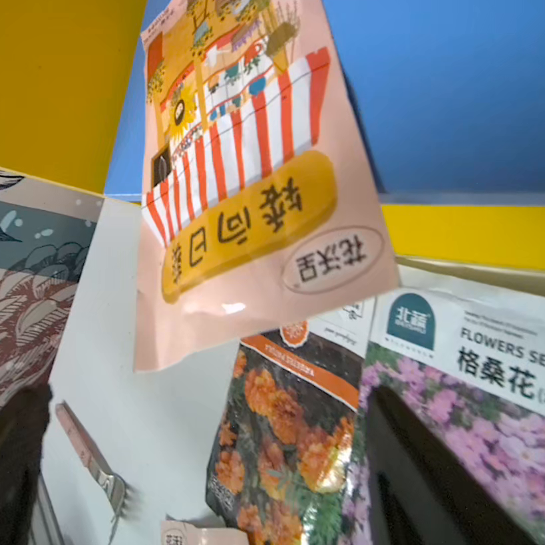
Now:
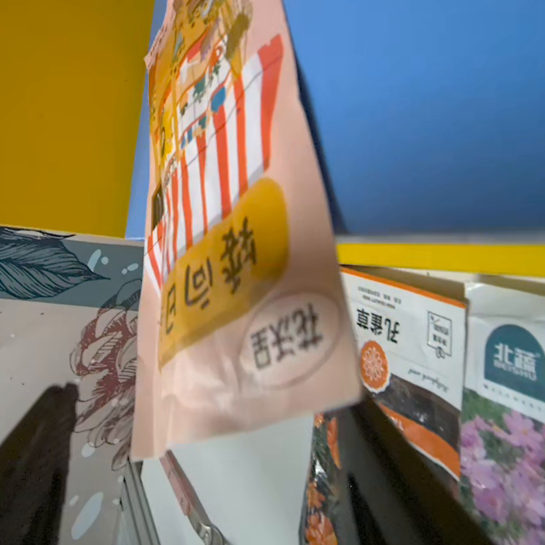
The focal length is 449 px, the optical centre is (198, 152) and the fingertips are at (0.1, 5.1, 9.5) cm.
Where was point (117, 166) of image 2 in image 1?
[98, 130]
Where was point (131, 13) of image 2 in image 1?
out of view
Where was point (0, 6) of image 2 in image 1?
out of view
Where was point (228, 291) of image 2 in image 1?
[270, 230]
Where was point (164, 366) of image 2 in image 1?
[185, 292]
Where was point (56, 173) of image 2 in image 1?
[46, 125]
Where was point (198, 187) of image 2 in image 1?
[233, 153]
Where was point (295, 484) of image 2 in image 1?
[209, 428]
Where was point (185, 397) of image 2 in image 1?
[216, 310]
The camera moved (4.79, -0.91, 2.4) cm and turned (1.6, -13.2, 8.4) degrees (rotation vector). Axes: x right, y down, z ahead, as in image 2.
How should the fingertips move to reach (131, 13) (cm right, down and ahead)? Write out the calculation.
In image 1: out of view, so can't triangulate
Depth ≈ 25.7 cm
Right of the camera ≈ -3.9 cm
Down from the camera ≈ -7.4 cm
From the fingertips = (right, down, depth) - fingertips = (-3.9, -7.4, 25.7) - (0.1, 5.1, 9.5) = (-4.0, -12.5, 16.2) cm
Between the fingers? no
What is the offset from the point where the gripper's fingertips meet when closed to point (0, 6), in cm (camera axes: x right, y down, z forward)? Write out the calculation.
In image 1: out of view, so can't triangulate
Depth ≈ 23.1 cm
Right of the camera ≈ -10.3 cm
Down from the camera ≈ -7.0 cm
From the fingertips = (right, down, depth) - fingertips = (-10.3, -7.0, 23.1) - (0.1, 5.1, 9.5) = (-10.4, -12.1, 13.6) cm
Between the fingers? no
